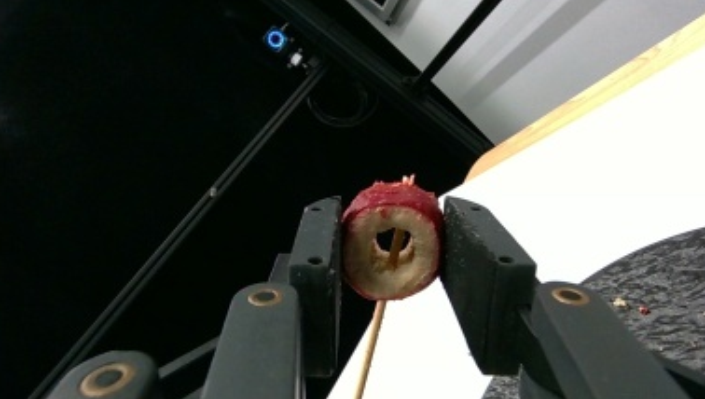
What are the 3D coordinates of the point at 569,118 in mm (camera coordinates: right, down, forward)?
(225, -84, 416)

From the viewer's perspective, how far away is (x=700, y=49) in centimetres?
28.3

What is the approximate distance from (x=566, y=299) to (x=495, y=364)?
20mm

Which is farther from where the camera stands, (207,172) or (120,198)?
(207,172)

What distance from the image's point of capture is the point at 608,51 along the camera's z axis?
1255mm

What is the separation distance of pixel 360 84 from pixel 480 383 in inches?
52.86

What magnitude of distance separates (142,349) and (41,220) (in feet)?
1.436

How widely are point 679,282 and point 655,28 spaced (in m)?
1.338

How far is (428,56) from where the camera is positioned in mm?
1607

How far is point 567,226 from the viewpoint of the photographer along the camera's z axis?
0.942ft

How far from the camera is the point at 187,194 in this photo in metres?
1.223

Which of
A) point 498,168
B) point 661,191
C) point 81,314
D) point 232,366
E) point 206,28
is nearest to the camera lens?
point 232,366

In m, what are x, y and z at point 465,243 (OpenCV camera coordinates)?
(0.025, 0.010, 0.090)

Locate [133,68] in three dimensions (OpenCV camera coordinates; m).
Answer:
(-0.674, -0.405, 1.258)

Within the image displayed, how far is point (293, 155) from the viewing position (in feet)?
4.506

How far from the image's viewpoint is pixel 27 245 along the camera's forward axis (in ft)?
3.503

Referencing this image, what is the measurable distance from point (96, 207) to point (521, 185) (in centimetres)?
115.2

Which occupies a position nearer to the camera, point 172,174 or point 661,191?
point 661,191

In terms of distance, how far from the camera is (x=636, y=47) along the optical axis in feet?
3.953

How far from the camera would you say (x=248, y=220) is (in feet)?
4.137

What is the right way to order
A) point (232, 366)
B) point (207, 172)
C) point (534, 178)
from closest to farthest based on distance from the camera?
point (232, 366) → point (534, 178) → point (207, 172)

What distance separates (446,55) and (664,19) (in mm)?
603

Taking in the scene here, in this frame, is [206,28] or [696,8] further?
[206,28]
